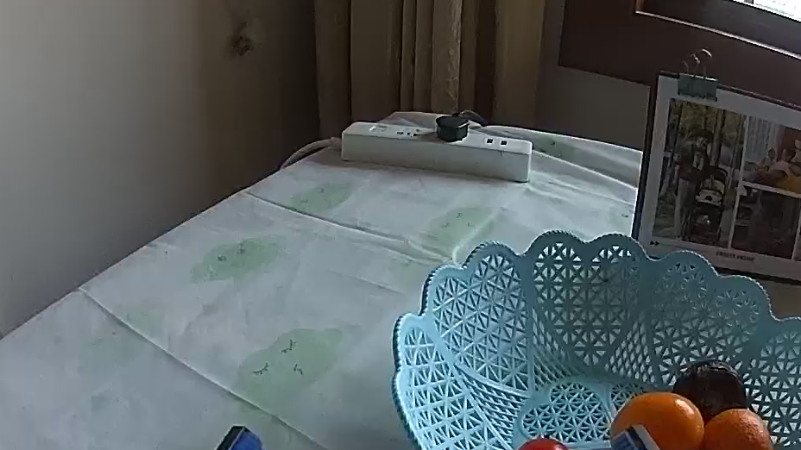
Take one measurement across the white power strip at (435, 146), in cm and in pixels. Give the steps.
True span ≈ 18.4 cm
Opposite edges: (342, 136), (530, 158)
Span in pixels = sqrt((530 - 342)^2 + (158 - 136)^2) = 189 px
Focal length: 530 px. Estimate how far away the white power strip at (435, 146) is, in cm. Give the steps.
Distance = focal length * true span / span in pixels = 530 * 18.4 / 189 = 51.6 cm
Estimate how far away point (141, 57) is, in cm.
55.8
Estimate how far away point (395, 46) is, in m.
0.750
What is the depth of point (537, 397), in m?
0.257
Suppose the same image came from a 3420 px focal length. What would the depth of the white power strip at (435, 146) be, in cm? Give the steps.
Distance = focal length * true span / span in pixels = 3420 * 18.4 / 189 = 333.0 cm
